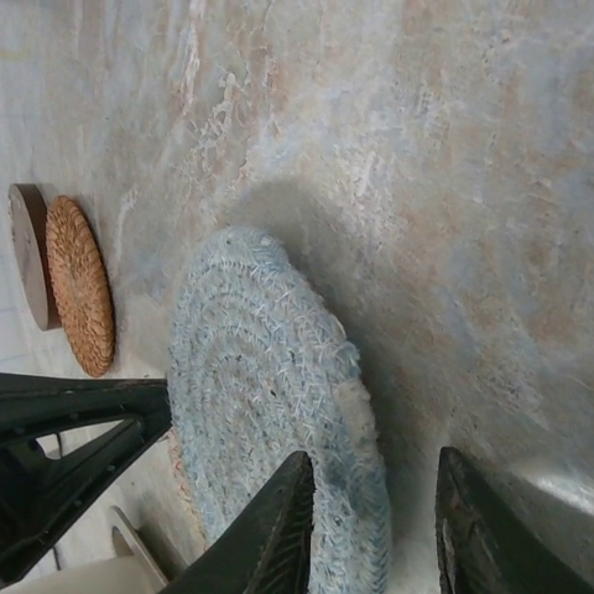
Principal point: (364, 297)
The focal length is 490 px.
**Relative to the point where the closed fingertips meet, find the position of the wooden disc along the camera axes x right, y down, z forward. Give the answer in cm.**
(-24.6, -6.6, 25.3)

